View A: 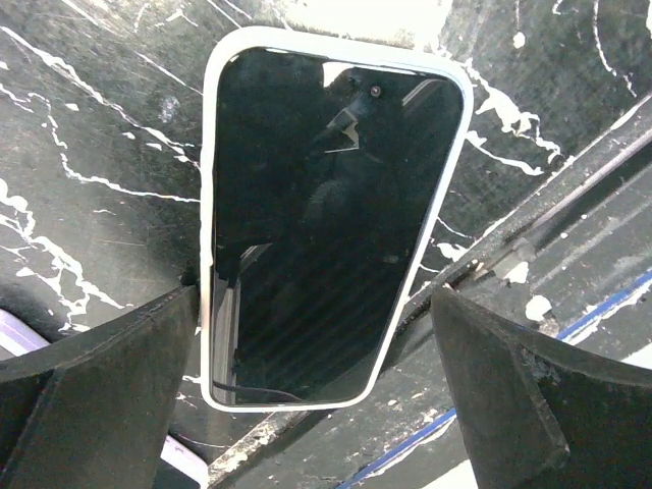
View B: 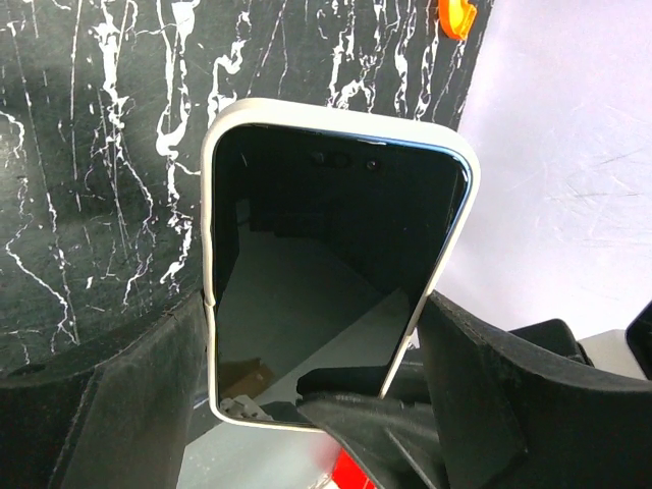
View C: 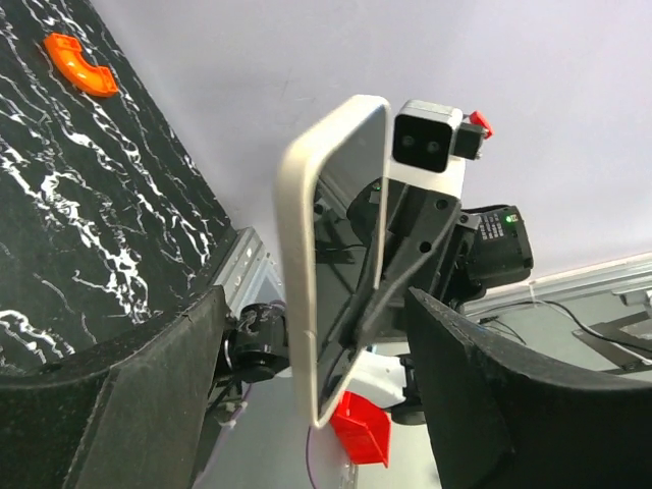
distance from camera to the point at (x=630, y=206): 25 inches
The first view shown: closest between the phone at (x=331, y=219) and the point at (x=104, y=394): the point at (x=104, y=394)
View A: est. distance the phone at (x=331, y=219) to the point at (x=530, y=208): 3 inches
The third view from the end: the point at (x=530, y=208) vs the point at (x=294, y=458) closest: the point at (x=530, y=208)
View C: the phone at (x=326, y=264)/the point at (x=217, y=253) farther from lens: the point at (x=217, y=253)
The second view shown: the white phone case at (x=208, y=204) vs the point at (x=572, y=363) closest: the point at (x=572, y=363)
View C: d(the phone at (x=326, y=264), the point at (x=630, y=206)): 27 inches
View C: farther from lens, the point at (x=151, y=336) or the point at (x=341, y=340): the point at (x=341, y=340)
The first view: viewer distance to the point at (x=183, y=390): 7 inches
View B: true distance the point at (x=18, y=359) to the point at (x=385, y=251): 10 inches
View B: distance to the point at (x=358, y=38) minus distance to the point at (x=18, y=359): 4 inches
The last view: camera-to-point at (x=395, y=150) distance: 11 inches
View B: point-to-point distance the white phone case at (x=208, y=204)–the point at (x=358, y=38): 12 inches
